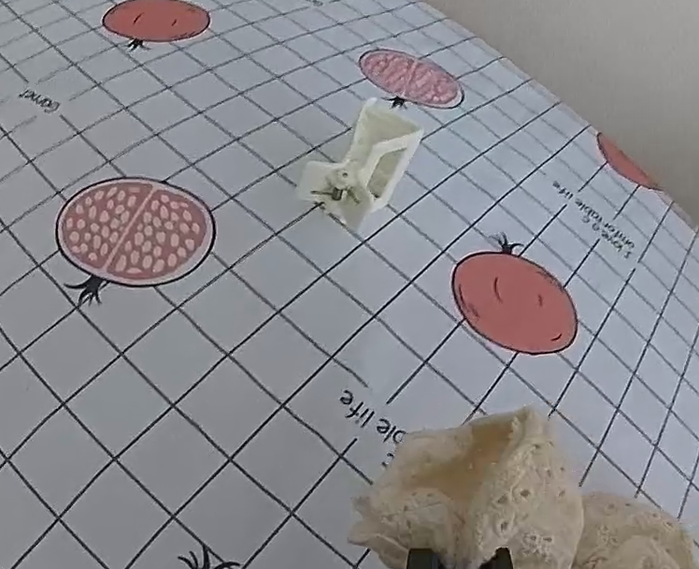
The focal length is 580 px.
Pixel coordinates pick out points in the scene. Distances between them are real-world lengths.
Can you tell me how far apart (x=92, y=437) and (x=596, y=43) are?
18.89 inches

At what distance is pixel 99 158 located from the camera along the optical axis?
25.9 cm

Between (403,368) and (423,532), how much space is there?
12.8 cm

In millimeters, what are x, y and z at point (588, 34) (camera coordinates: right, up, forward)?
(195, 233, 448)

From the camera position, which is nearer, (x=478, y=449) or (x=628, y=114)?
(x=478, y=449)

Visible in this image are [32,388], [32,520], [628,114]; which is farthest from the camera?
[628,114]

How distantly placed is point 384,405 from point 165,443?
0.09 metres

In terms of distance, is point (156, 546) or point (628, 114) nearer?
point (156, 546)

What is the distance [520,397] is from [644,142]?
1.110ft

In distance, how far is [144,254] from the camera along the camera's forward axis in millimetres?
234

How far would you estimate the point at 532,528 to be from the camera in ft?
0.35

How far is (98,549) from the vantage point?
0.16m

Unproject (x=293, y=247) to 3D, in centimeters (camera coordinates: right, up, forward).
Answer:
(-2.5, 1.7, 25.7)

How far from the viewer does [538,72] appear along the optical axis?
0.49 meters

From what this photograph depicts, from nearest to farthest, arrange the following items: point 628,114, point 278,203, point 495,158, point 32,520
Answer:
point 32,520
point 278,203
point 495,158
point 628,114

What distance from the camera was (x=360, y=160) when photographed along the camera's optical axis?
0.792 feet

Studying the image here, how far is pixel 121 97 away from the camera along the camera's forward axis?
0.941 ft

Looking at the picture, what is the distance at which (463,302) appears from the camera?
0.876 ft

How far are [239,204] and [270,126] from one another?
61 millimetres

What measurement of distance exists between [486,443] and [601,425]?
157 millimetres

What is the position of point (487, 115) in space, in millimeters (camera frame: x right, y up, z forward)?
(87, 116, 370)

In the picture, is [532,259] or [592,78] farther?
[592,78]

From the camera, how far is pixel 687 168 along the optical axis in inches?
17.52
